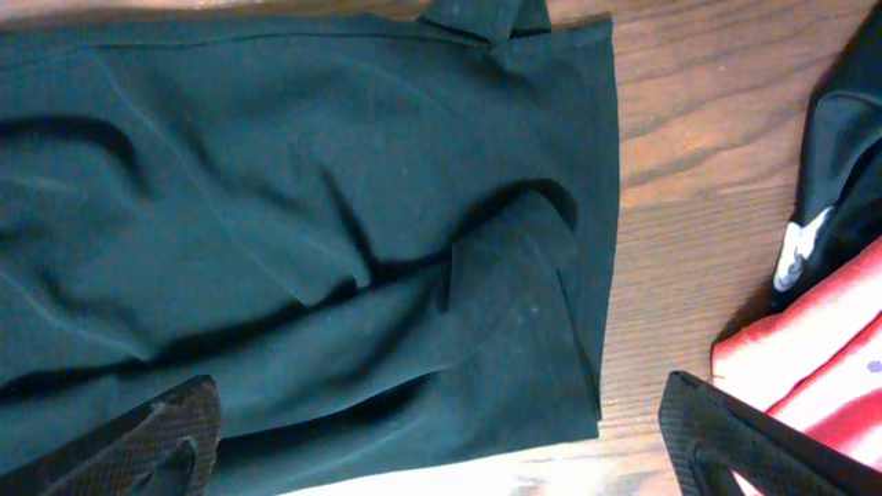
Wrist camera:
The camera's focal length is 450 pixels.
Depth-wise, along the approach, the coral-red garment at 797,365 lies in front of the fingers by 5 inches.
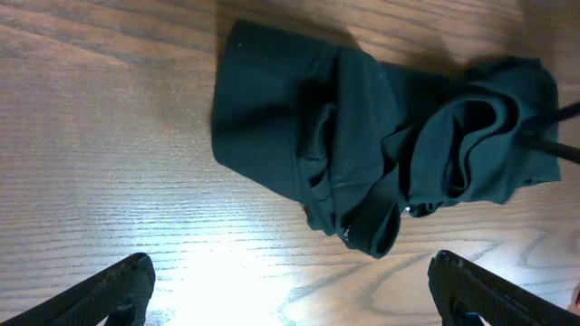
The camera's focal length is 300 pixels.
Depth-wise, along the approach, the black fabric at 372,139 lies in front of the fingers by 6 inches.
